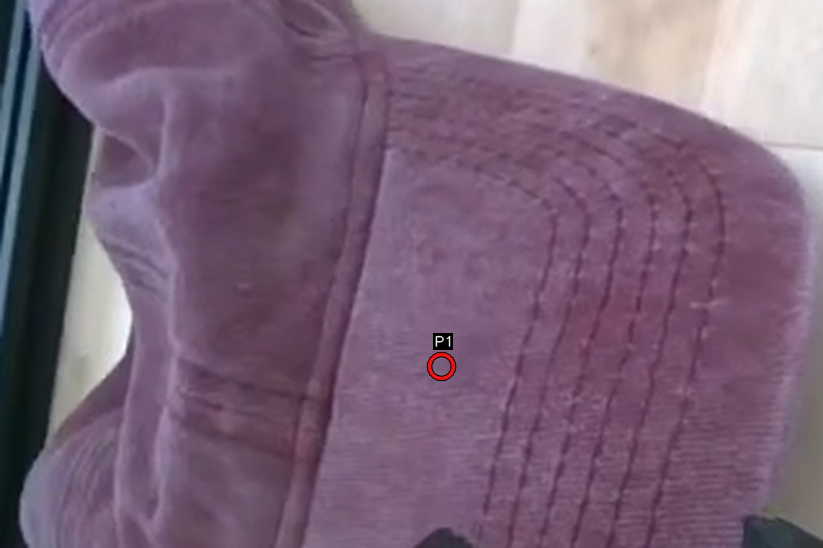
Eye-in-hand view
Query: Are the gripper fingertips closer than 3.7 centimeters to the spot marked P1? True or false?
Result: False
